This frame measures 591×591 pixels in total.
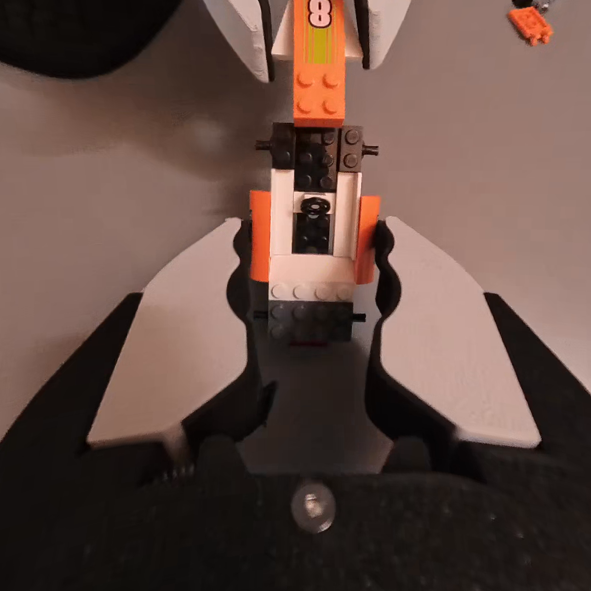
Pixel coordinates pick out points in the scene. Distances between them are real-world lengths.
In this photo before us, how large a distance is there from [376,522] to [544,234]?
0.18m

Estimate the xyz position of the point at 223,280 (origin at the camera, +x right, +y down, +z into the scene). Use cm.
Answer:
(-1.8, -0.5, 9.7)

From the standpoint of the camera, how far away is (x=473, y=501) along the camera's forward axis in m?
0.05

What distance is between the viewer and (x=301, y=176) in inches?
5.12

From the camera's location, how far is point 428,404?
0.224 feet

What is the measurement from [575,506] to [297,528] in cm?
4.0

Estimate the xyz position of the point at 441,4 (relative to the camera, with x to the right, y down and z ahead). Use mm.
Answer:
(99, -196, 220)

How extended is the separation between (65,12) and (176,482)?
0.958 ft

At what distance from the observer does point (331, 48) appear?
107mm

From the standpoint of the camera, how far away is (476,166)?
187 mm

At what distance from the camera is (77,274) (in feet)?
0.62

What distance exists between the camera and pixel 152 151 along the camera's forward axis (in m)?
0.21

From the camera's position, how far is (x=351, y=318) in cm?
14.0

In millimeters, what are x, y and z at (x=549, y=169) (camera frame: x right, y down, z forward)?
(136, -68, 183)

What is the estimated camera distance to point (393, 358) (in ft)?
0.25
